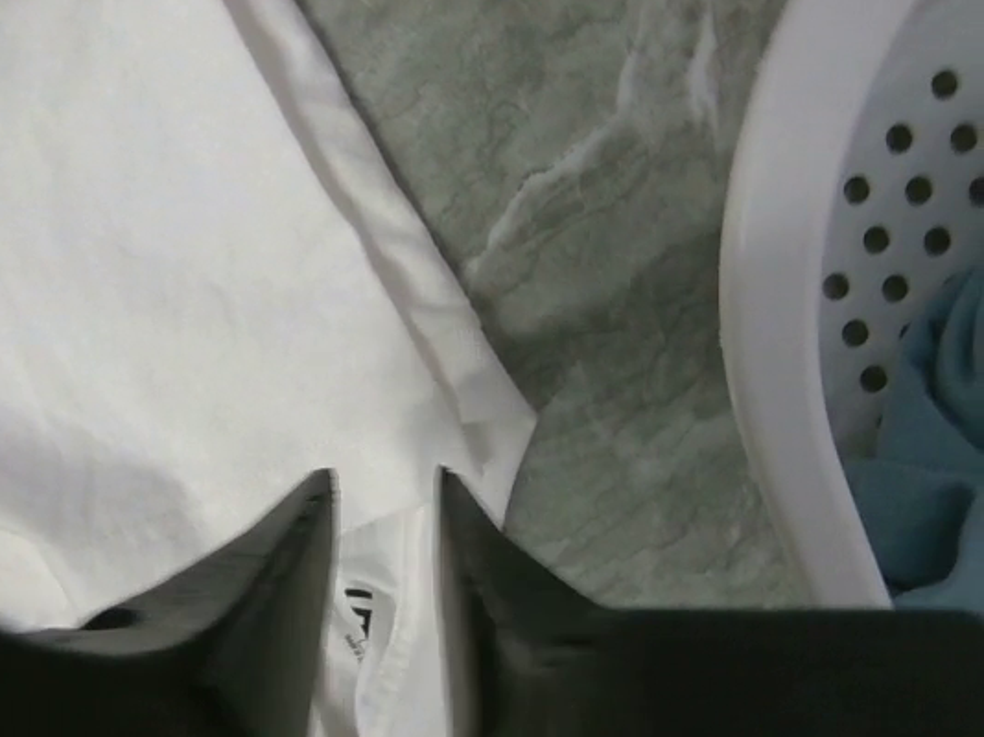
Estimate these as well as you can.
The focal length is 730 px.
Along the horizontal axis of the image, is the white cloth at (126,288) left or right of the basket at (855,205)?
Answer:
left
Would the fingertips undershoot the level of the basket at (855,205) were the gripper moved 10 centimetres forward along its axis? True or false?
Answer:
false
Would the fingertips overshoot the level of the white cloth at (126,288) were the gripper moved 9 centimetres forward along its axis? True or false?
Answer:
true
